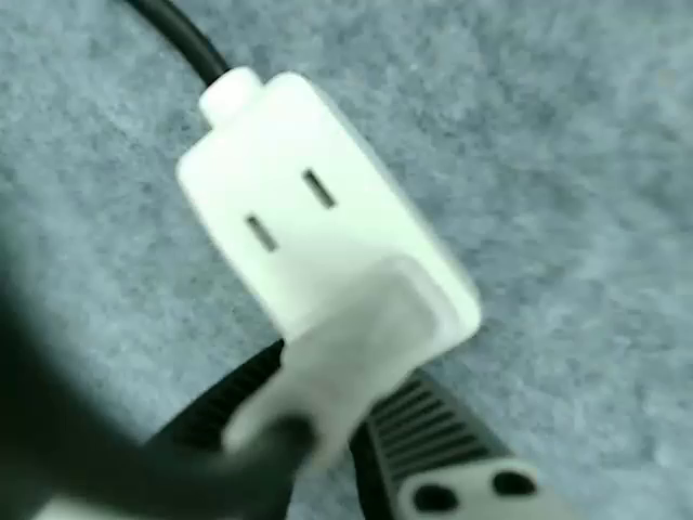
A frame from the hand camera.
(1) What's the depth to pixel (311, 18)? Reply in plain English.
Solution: The image puts pixel (311, 18) at a depth of 0.080 m.
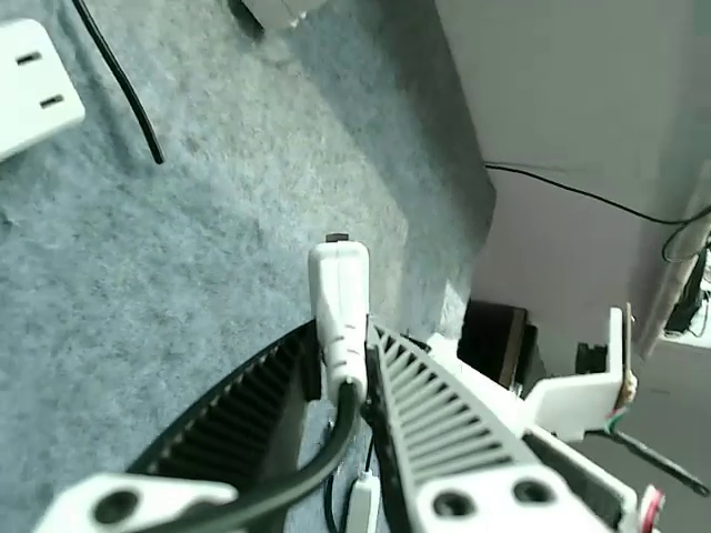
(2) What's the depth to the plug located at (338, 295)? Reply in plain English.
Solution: The image puts the plug located at (338, 295) at a depth of 0.117 m.
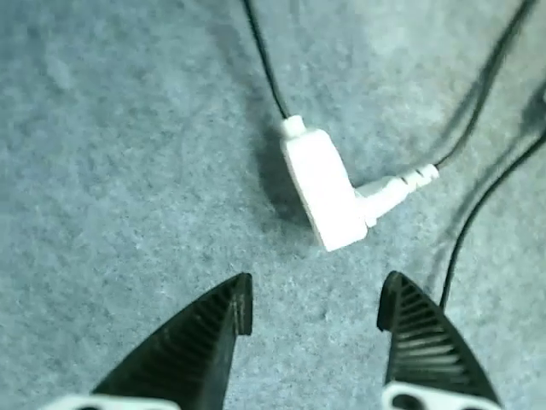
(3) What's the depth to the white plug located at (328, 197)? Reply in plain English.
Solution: The image puts the white plug located at (328, 197) at a depth of 0.159 m.
